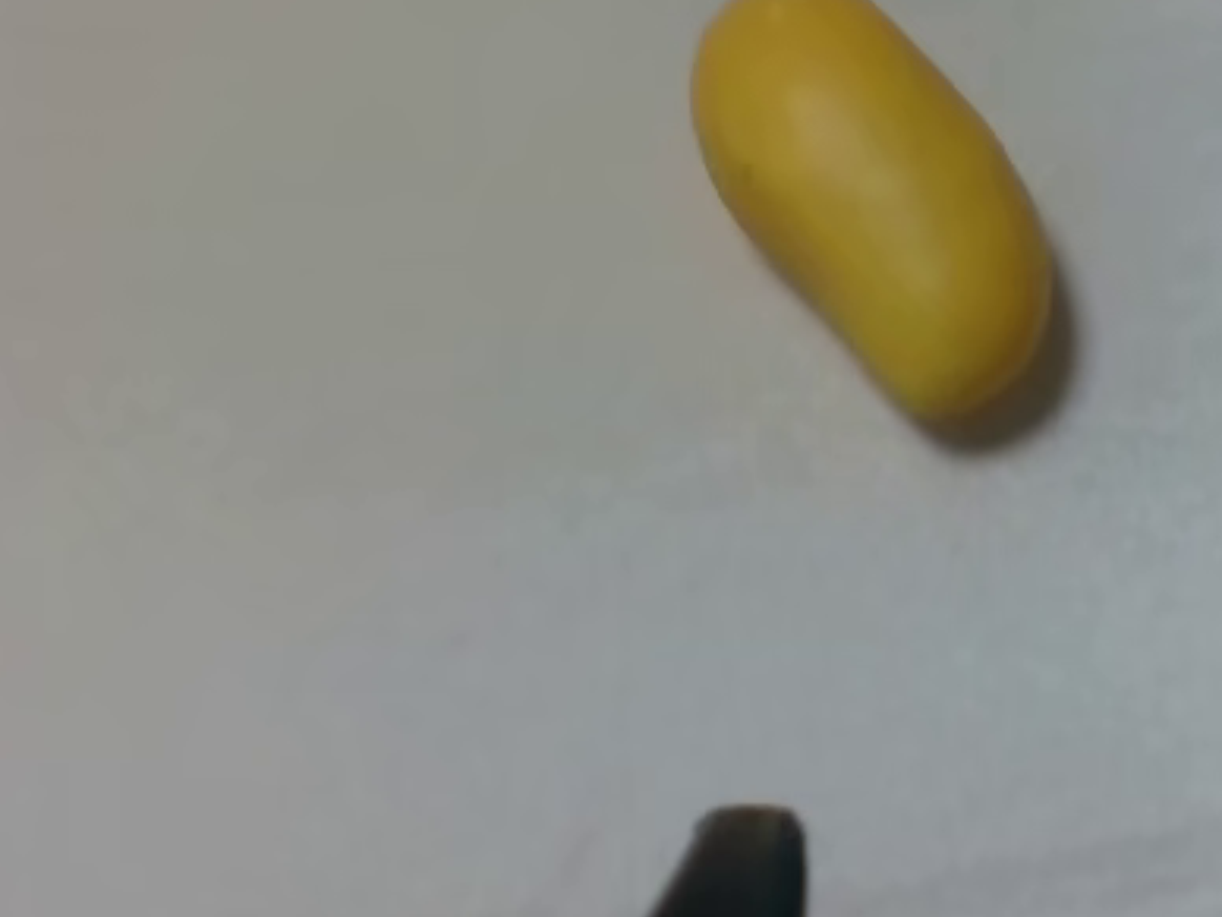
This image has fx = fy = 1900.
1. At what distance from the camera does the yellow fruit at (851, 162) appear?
About 0.424 m
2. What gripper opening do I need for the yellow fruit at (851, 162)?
About 0.057 m
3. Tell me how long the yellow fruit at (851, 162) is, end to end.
About 0.108 m
